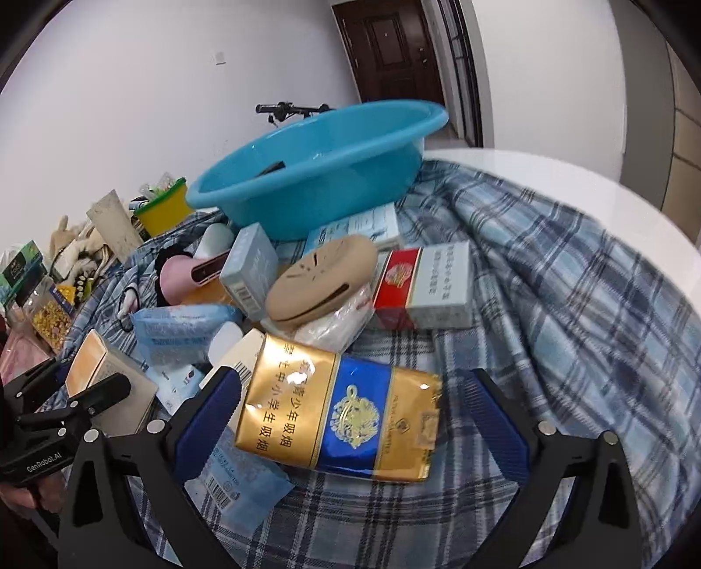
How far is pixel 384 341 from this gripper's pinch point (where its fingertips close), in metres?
0.051

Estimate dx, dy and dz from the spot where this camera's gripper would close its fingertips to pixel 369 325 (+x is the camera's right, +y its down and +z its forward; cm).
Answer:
(1.2, -1.5, 4.7)

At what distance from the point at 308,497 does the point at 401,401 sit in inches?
3.05

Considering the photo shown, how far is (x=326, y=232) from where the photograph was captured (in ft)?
0.795

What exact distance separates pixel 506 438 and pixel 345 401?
0.065 m

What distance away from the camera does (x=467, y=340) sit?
141 mm

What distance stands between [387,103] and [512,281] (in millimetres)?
359

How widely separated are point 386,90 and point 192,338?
412.1cm

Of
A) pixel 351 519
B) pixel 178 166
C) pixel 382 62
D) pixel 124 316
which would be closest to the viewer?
pixel 351 519

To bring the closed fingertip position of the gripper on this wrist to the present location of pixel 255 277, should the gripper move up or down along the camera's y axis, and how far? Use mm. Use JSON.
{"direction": "up", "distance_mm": 47}

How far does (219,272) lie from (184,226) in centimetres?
28.7

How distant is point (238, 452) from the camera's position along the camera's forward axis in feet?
0.384

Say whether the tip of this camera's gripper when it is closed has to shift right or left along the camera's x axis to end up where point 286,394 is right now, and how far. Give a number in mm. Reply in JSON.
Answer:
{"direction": "left", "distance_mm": 26}

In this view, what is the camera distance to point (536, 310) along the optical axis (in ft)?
0.418

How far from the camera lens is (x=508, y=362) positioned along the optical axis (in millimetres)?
130

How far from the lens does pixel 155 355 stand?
156 millimetres

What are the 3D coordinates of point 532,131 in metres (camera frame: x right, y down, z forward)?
(0.985, -0.869, 0.999)

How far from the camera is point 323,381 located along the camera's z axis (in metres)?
0.107

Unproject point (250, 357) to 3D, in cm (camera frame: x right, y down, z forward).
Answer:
(-5.4, 3.5, 13.7)

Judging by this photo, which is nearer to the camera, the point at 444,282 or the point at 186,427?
the point at 186,427

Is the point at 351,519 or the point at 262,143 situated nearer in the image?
the point at 351,519

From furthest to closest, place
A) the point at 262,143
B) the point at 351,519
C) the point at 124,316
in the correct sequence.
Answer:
the point at 262,143 → the point at 124,316 → the point at 351,519

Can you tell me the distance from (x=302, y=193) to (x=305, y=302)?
0.120 m

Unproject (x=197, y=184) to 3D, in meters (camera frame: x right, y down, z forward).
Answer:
(-0.198, -0.141, 0.292)

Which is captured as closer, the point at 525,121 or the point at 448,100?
the point at 525,121

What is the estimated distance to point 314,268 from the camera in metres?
0.175

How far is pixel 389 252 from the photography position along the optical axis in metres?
0.195
